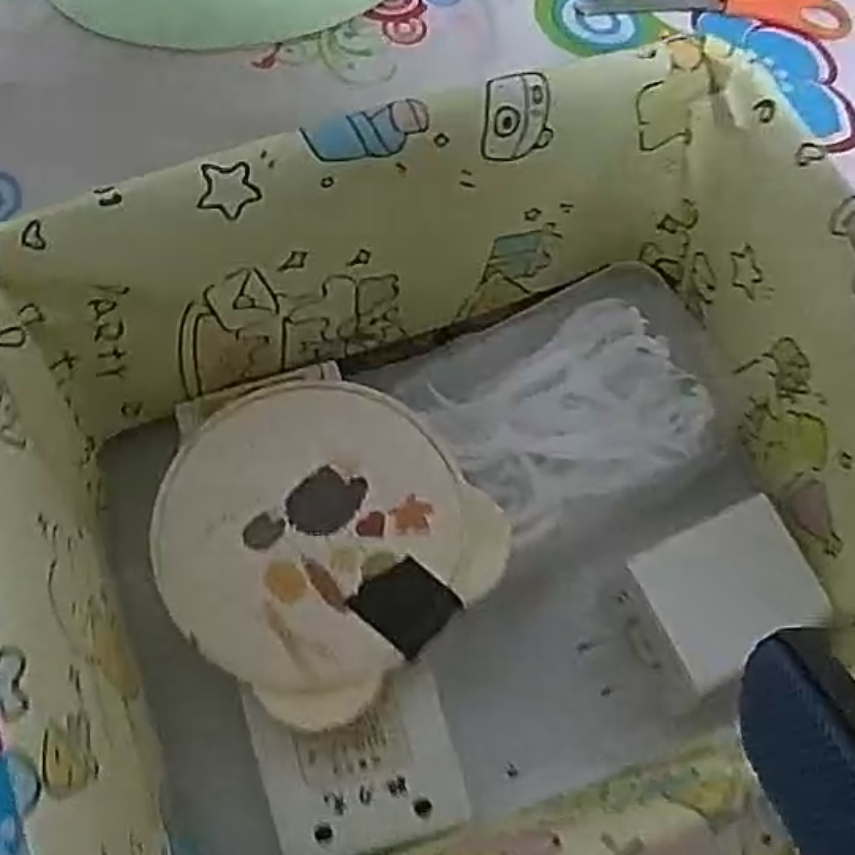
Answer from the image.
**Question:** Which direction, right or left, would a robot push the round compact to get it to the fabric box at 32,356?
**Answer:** left

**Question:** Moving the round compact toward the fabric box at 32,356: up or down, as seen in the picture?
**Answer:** up

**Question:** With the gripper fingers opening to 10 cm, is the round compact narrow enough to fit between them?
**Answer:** yep

